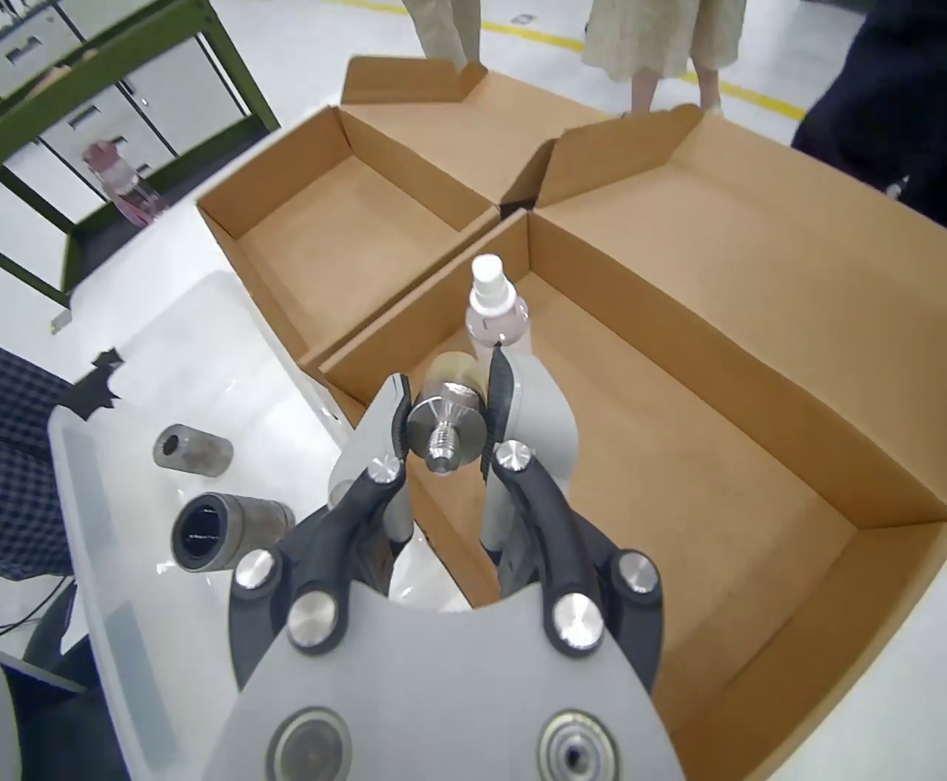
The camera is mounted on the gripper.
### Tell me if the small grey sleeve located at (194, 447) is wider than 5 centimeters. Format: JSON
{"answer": false}

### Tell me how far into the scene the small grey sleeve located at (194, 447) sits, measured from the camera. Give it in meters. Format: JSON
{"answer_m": 0.293}

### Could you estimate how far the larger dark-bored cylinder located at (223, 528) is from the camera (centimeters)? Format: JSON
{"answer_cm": 22.6}

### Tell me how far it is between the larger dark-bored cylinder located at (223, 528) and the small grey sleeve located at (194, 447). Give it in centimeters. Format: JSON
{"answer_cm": 10.5}

